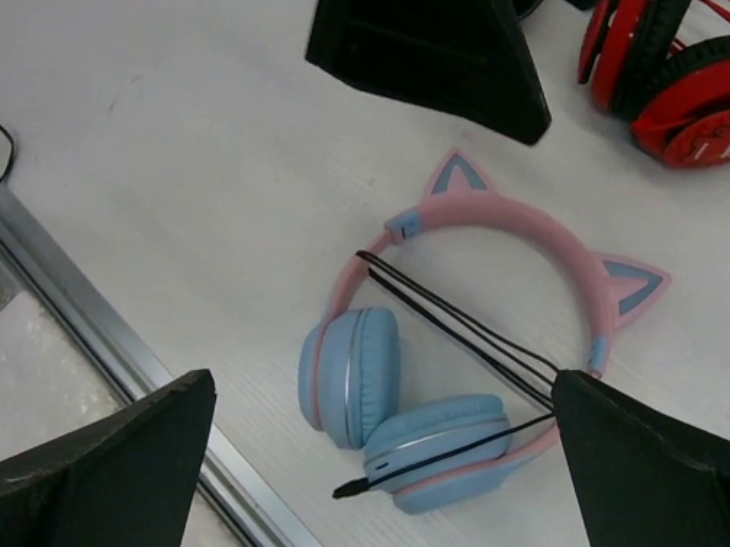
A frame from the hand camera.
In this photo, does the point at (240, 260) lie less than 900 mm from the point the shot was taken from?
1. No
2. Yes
2
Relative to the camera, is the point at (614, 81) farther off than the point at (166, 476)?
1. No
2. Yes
2
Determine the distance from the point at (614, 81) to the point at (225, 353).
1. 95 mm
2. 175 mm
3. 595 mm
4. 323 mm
4
